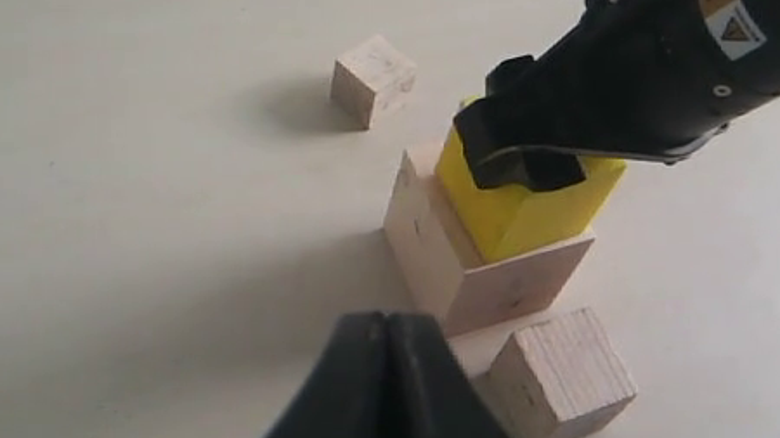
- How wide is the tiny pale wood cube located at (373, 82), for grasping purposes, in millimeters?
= 53
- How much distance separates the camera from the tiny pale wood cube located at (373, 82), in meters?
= 0.547
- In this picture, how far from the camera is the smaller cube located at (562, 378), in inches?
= 16.4
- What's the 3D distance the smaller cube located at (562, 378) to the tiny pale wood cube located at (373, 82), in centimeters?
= 22.3
